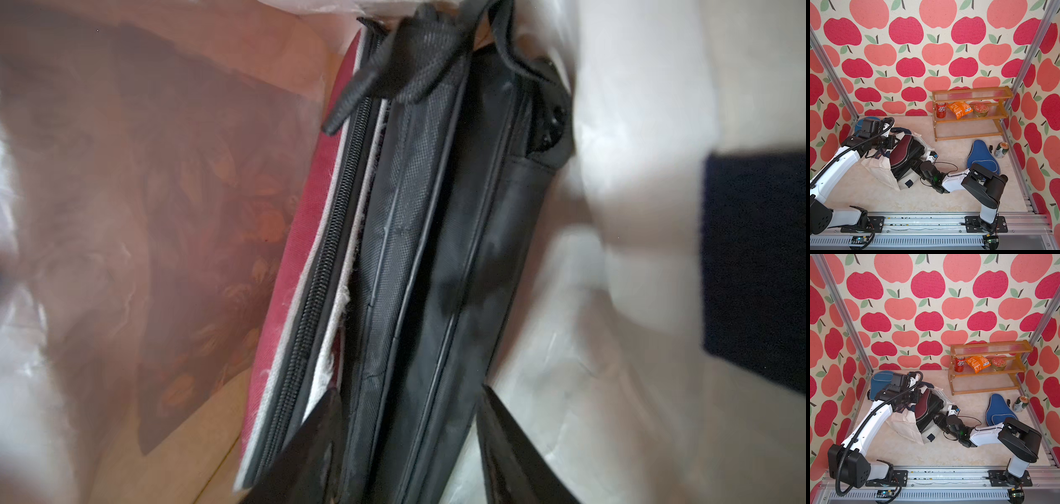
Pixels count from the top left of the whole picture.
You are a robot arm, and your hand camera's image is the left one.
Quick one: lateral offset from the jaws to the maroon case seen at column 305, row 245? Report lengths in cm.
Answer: left by 5.1 centimetres
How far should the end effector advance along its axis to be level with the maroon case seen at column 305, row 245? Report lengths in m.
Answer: around 0.064 metres
